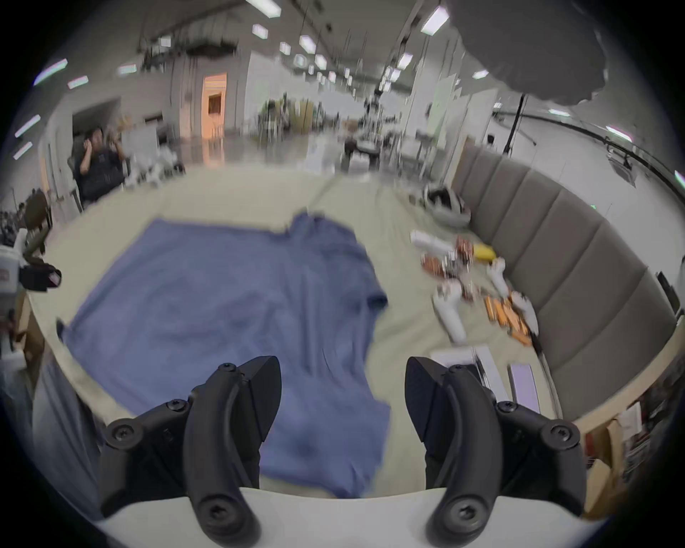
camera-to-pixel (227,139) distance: 4545 millimetres.
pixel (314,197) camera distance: 685 millimetres.
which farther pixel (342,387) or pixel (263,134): Pixel (263,134).
